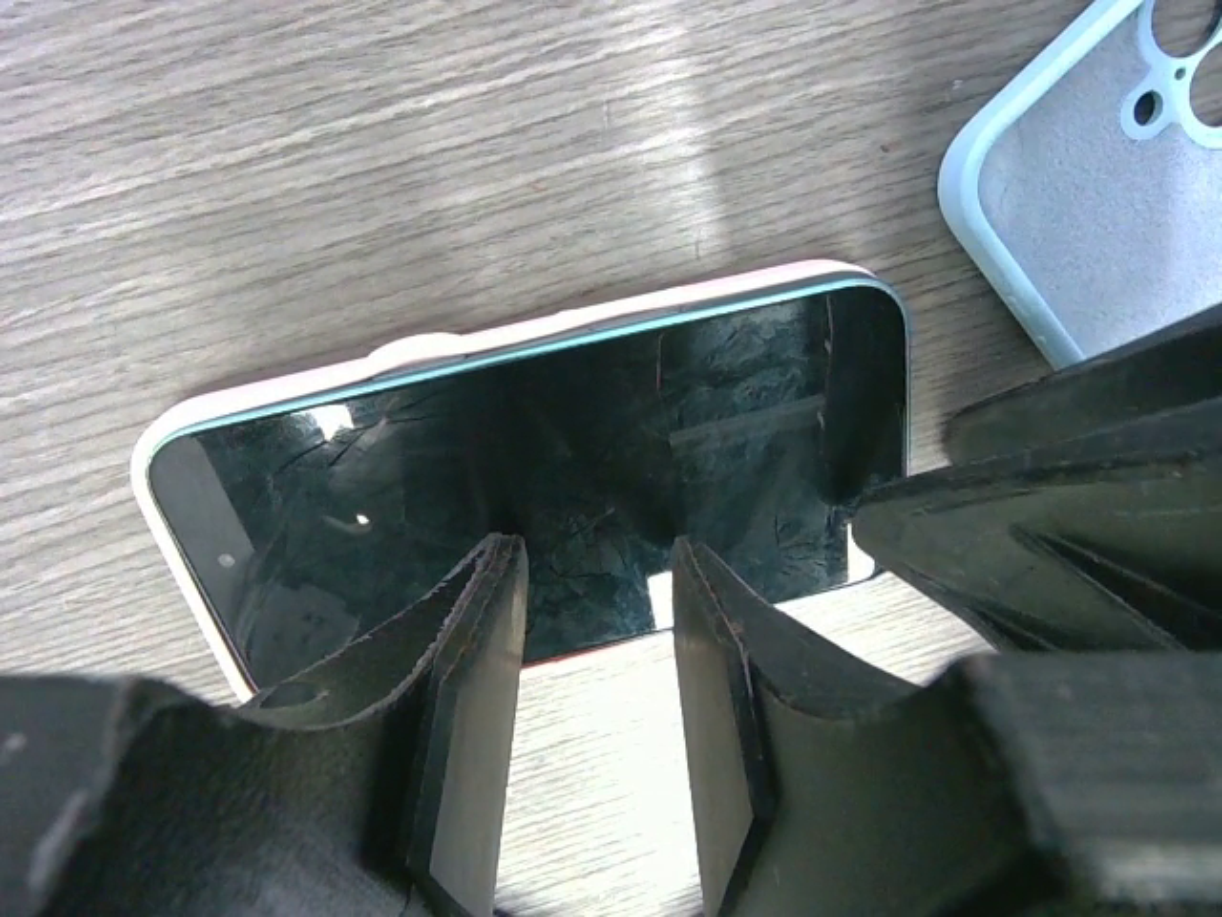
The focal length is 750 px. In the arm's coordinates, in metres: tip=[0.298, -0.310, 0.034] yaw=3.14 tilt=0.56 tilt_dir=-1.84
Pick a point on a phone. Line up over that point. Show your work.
Phone: at (728, 411)
Spot straight below the gripper: (590, 538)
Error right in the picture ~ 0.027 m
Error up in the picture ~ 0.027 m
Picture right, in the arm's axes = (cos(yaw), sin(yaw)) = (cos(3.14), sin(3.14)) = (-1.000, 0.002)
Picture up, in the arm's axes = (-sin(yaw), cos(yaw)) = (-0.002, -1.000)
Move = error right * picture right + error up * picture up = 0.027 * (-1.000, 0.002) + 0.027 * (-0.002, -1.000) = (-0.027, -0.027) m
Target = tip + move = (0.298, -0.310) + (-0.027, -0.027) = (0.271, -0.337) m
Length of the move = sqrt((-0.027)**2 + (-0.027)**2) = 0.038 m
Lined up before the move (within 0.02 m)? 0.038 >= 0.02, so no
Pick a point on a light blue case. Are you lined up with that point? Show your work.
Light blue case: at (1083, 209)
Spot straight below the gripper: (590, 538)
Error right in the picture ~ 0.106 m
Error up in the picture ~ 0.065 m
Picture right, in the arm's axes = (cos(yaw), sin(yaw)) = (cos(3.14), sin(3.14)) = (-1.000, 0.002)
Picture up, in the arm's axes = (-sin(yaw), cos(yaw)) = (-0.002, -1.000)
Move = error right * picture right + error up * picture up = 0.106 * (-1.000, 0.002) + 0.065 * (-0.002, -1.000) = (-0.106, -0.065) m
Target = tip + move = (0.298, -0.310) + (-0.106, -0.065) = (0.192, -0.375) m
Length of the move = sqrt((-0.106)**2 + (-0.065)**2) = 0.124 m
Lined up (within 0.02 m)? 0.124 >= 0.02, so no
